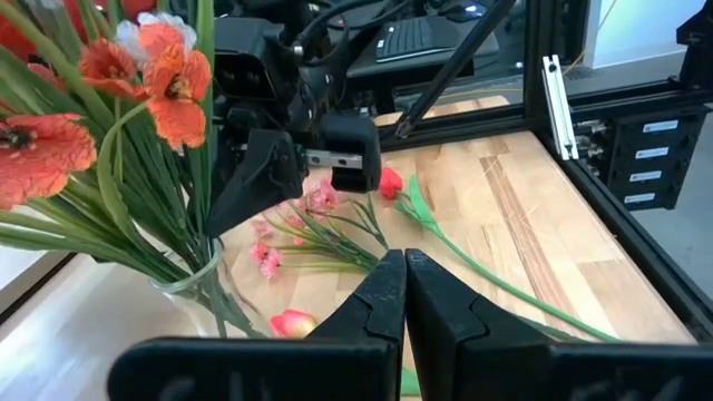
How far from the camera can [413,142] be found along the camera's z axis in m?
0.604

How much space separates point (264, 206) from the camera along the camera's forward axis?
248mm

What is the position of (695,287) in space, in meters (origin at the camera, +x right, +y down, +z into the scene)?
(0.275, 0.068, 0.292)

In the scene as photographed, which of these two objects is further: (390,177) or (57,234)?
(390,177)

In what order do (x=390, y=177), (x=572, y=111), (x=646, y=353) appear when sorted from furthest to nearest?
(x=572, y=111)
(x=390, y=177)
(x=646, y=353)

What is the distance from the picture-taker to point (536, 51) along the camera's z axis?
0.510m

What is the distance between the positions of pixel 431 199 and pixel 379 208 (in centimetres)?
7.0

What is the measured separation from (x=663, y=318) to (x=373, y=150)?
264 millimetres

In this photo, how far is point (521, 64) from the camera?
537 mm

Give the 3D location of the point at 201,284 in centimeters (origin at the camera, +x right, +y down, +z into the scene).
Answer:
(-8.9, 4.5, 20.2)

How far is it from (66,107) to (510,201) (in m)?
0.426

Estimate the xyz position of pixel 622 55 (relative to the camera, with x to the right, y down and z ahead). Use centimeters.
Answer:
(189.8, -107.7, 257.6)

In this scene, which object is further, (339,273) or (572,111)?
(572,111)

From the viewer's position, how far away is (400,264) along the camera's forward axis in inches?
3.63

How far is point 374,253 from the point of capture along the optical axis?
0.408 metres

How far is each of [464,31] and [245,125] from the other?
0.843 metres

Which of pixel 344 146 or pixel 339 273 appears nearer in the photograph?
pixel 344 146

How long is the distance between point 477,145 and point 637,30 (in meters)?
2.785

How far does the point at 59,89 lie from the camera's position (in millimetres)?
138

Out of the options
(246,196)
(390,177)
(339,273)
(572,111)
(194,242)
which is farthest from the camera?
(572,111)

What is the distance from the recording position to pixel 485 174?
50.2 cm

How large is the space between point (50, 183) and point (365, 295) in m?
0.114

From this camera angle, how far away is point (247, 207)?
0.231m
